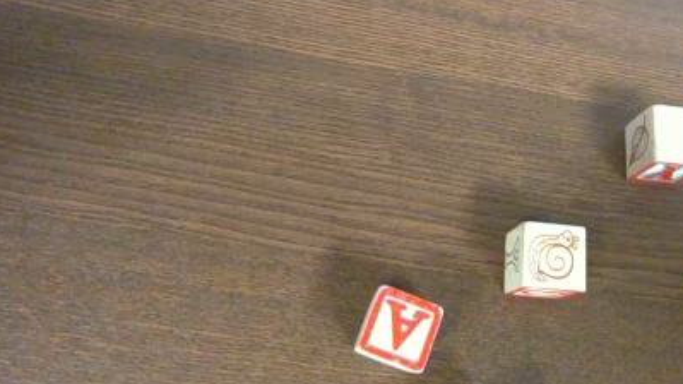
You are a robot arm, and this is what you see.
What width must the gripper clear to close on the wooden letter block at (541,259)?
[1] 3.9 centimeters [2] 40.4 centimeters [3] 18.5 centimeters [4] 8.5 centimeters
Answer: 1
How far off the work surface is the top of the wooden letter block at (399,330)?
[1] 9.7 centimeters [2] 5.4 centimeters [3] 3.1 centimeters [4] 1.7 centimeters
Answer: 3
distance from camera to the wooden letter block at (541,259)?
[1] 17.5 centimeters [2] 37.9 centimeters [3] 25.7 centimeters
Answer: 3
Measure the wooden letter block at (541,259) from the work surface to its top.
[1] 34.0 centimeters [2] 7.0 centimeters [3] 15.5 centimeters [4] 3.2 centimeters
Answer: 4
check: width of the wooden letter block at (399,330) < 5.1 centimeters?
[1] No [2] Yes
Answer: 2
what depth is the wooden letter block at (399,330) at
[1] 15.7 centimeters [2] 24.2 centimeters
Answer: 2
